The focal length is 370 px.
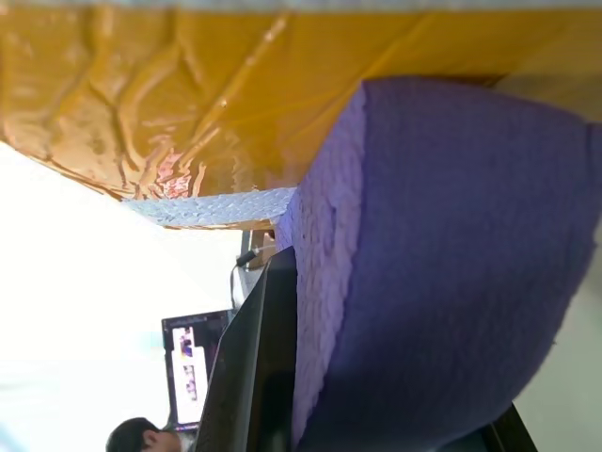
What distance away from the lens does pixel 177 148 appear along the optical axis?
67 millimetres

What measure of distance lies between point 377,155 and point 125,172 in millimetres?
54

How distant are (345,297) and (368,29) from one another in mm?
32

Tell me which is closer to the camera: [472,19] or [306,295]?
[472,19]

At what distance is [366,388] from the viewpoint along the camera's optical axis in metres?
0.06

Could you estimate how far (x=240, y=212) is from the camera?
113mm

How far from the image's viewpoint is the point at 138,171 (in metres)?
0.08

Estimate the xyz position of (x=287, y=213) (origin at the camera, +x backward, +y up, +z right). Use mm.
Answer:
(-106, 4, -4)

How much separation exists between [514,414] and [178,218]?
98 mm

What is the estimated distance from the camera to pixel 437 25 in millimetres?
39

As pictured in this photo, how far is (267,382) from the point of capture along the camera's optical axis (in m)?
0.06

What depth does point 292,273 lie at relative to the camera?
76 mm

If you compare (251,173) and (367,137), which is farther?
(251,173)

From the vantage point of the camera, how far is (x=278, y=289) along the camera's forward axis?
0.236 ft

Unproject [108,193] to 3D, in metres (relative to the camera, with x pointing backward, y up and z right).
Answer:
(-0.086, 0.008, -0.044)

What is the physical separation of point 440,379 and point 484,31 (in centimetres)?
4.7

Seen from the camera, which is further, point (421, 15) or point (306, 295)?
point (306, 295)

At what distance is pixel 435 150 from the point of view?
0.05 meters

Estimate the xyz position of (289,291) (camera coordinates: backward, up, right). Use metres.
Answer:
(-0.072, -0.013, -0.002)

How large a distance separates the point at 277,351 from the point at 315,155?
35mm

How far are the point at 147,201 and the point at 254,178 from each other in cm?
3.2
